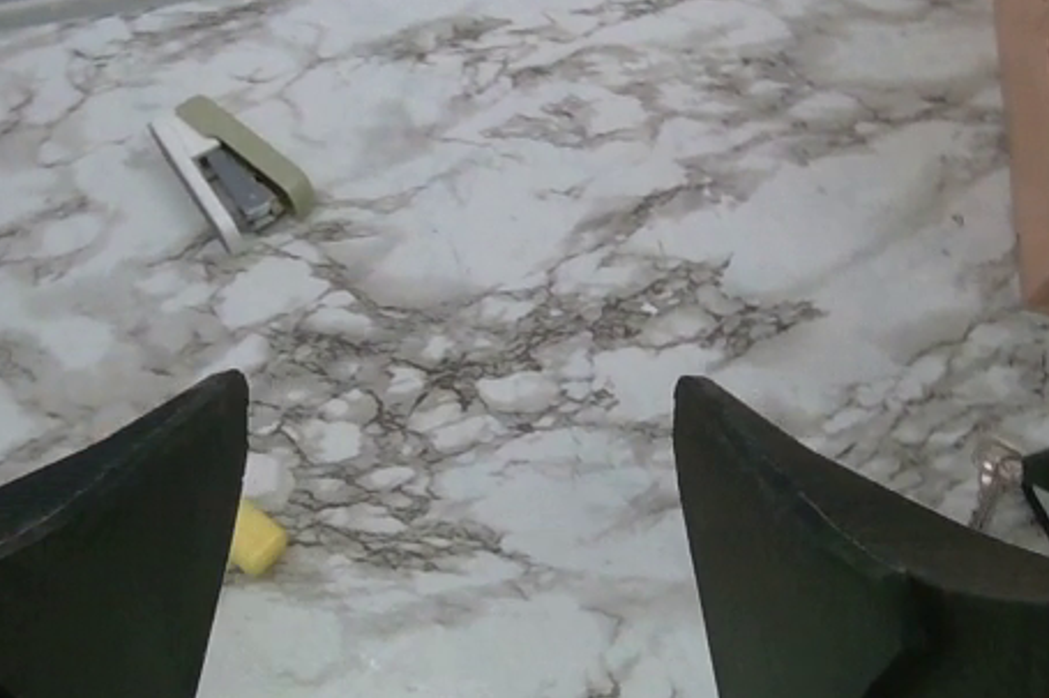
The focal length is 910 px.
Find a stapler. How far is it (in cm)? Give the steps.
Pixel: (240, 178)
Edge pixels: (192, 192), (267, 142)
Apparent size = sqrt((267 - 192)^2 + (192 - 142)^2) = 90 px
Physical size: about 5.0 cm
Depth = focal length * physical size / apparent size = 910 * 5.0 / 90 = 50.6 cm
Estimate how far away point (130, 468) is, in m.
0.101
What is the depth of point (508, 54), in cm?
57.9
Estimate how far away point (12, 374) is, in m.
0.459
